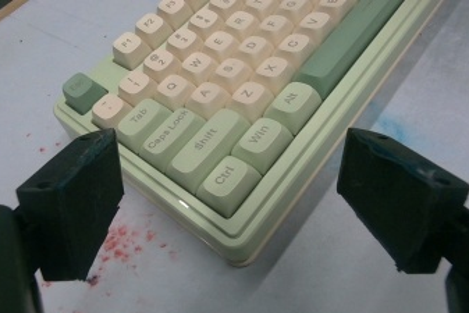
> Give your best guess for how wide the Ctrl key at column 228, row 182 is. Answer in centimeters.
roughly 2 centimetres
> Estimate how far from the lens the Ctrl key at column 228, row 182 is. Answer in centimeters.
roughly 12 centimetres
